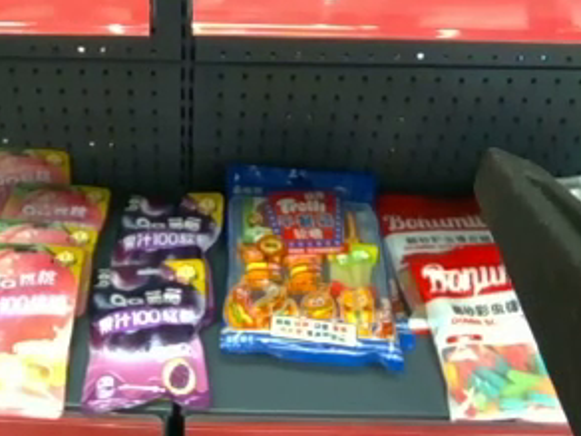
Could you tell me how far apart the surface at 162,92 and the surface at 448,30 really are? 40.9cm
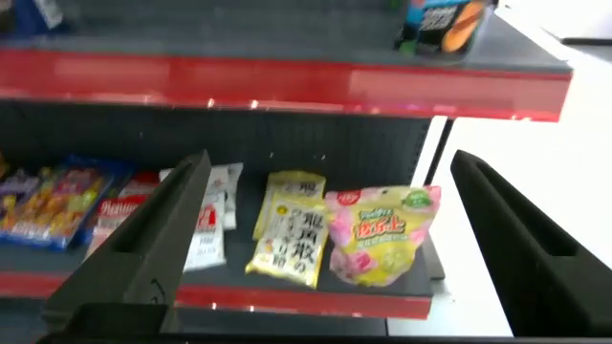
Could you tell me how far apart the surface at 413,16 and the surface at 383,39 really are? 5.0cm
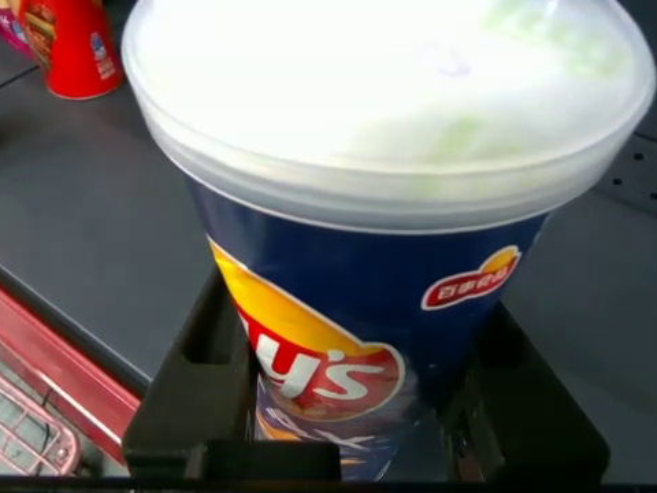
Could you tell me how far apart the surface at 549,343 and the surface at 563,280 really are? 5.1cm
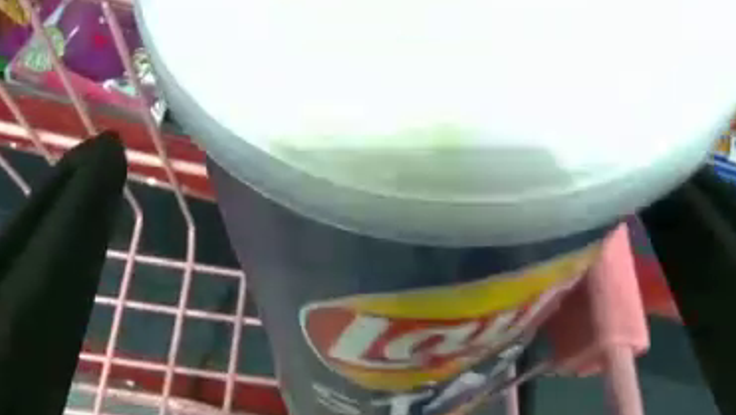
Could you tell me how far apart the surface at 379,201 and the surface at 397,44 really are? 1.7cm
